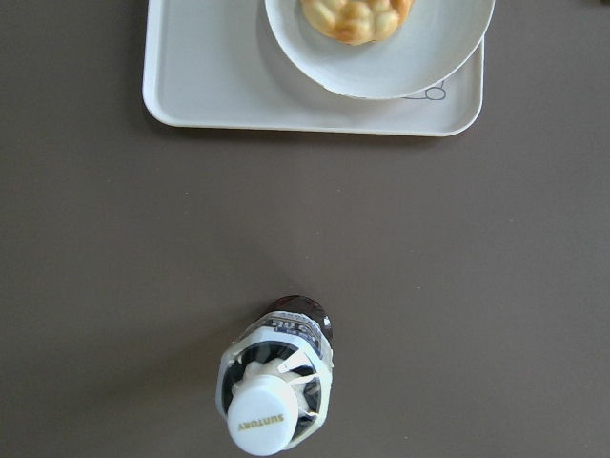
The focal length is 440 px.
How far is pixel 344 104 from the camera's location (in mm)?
408

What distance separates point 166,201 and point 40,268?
5.38 inches

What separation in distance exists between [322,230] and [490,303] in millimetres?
164

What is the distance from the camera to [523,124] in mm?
400

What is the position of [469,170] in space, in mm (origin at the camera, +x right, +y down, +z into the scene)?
(148, -52, 401)

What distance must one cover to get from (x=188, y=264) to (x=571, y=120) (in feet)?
1.227

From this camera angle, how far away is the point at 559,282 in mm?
391

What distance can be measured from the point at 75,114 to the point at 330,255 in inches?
11.02

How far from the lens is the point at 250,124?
41.2 centimetres

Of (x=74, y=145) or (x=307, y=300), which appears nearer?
(x=307, y=300)

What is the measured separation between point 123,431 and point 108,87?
32.5 cm

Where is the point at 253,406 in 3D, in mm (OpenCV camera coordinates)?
(-24, 80, 197)

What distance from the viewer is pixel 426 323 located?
15.60 inches

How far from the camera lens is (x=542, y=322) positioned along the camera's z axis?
0.390 m

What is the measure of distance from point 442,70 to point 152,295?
1.090 feet

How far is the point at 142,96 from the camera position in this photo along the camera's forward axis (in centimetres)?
42.2

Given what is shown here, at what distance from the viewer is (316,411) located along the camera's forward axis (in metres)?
0.226

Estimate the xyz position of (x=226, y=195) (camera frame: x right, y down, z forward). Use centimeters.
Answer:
(-7.5, -3.0, 41.2)

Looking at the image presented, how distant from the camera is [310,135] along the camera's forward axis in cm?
41.1

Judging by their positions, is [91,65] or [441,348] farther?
[91,65]

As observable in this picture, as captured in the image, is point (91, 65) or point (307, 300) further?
point (91, 65)
